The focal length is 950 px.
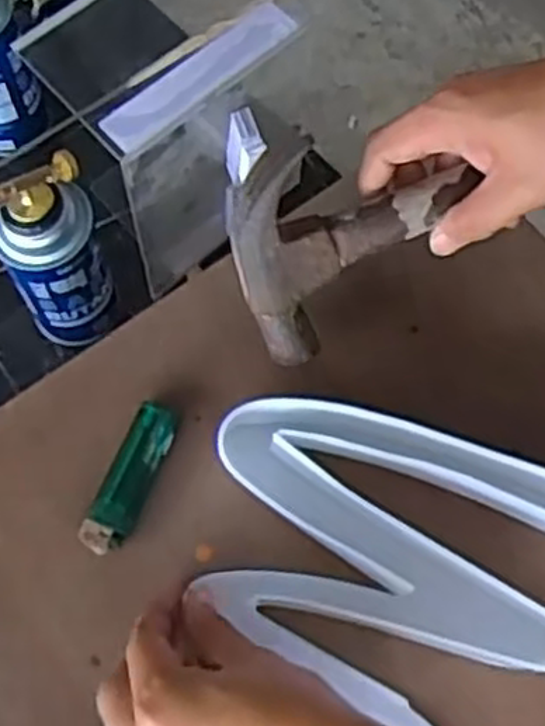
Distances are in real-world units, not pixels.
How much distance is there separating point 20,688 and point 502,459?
0.27 metres

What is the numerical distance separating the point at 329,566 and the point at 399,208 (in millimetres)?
193

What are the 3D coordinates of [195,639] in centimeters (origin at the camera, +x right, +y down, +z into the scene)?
(-3.7, 13.1, 48.3)

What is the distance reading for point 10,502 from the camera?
52.6cm

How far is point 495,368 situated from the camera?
0.56 meters

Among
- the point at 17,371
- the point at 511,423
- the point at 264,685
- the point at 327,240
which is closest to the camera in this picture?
the point at 264,685

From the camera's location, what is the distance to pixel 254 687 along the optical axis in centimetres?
42.8

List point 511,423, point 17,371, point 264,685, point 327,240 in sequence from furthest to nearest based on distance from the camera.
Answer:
point 17,371 > point 511,423 > point 327,240 > point 264,685

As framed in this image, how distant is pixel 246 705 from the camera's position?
0.41m

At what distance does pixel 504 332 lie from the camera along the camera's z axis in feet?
1.86

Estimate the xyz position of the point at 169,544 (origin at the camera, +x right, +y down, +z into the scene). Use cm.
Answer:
(-5.4, 9.3, 52.0)

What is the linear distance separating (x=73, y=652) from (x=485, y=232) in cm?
29.7

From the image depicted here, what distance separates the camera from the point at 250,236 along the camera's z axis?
47.7cm

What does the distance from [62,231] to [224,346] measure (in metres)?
0.14

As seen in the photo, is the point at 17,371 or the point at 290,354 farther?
the point at 17,371

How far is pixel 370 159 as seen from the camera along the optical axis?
0.49m

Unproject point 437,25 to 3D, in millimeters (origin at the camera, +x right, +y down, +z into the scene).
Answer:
(273, -554, 1511)

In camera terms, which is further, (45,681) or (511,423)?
(511,423)

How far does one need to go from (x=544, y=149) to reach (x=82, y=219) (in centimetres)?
30.1

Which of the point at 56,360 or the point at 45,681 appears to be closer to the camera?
the point at 45,681

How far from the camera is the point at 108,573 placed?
1.695 feet

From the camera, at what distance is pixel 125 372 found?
1.773ft

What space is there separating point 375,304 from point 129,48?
0.39 m
